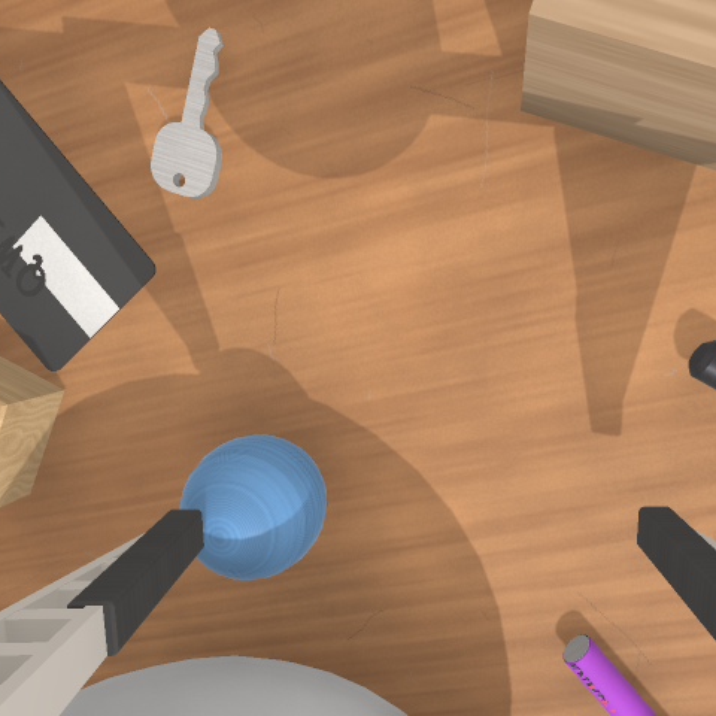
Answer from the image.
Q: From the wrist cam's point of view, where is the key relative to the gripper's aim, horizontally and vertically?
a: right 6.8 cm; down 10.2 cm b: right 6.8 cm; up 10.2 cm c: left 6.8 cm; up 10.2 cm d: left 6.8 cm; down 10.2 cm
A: c
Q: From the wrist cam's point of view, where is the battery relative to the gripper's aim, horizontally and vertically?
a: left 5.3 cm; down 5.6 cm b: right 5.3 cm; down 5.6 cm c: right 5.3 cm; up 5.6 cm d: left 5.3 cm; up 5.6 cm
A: b
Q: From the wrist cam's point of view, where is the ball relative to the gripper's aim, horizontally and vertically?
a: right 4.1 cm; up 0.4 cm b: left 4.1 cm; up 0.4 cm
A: b
